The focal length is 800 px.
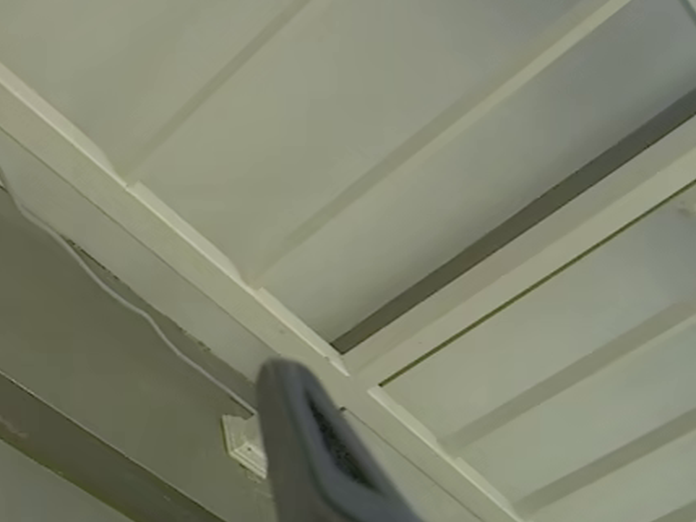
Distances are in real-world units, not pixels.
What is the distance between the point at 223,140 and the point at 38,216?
0.846 ft

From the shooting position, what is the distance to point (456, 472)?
1116 millimetres

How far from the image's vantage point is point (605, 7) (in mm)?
821

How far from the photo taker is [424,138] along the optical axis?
86.2 cm

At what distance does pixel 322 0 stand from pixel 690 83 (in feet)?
2.009

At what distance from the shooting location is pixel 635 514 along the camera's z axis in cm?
129.5

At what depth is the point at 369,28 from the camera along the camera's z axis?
1029mm

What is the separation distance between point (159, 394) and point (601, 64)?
67.1 cm

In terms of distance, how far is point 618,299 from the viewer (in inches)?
48.68

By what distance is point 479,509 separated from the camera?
1.169 m

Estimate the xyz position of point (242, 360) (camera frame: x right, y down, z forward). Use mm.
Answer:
(-147, 144, 1176)

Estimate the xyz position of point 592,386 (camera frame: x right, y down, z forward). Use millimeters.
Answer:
(300, 165, 1159)

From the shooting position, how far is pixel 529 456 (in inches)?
47.21

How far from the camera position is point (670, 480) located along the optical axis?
50.07 inches

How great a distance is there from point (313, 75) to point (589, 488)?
2.264ft

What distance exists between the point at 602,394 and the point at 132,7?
2.542 feet

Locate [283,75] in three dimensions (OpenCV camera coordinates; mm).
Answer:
(-81, -228, 1031)

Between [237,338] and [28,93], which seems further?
[237,338]

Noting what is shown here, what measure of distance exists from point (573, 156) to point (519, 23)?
8.36 inches
